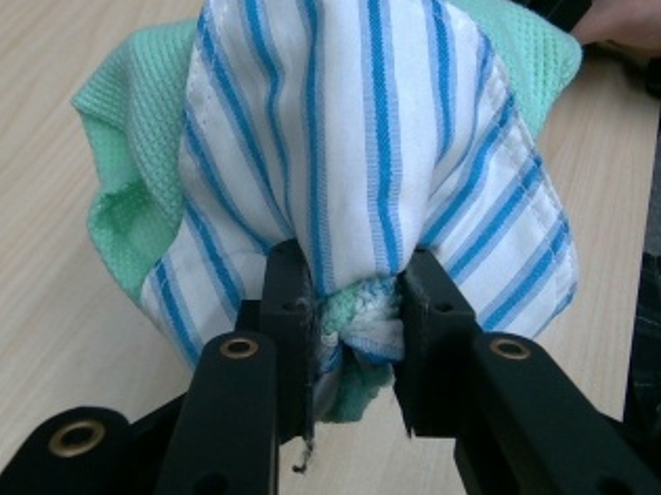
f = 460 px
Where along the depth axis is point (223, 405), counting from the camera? About 5.7 centimeters
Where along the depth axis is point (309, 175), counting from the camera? About 8.7 centimeters
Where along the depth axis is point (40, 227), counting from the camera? About 22.4 centimeters
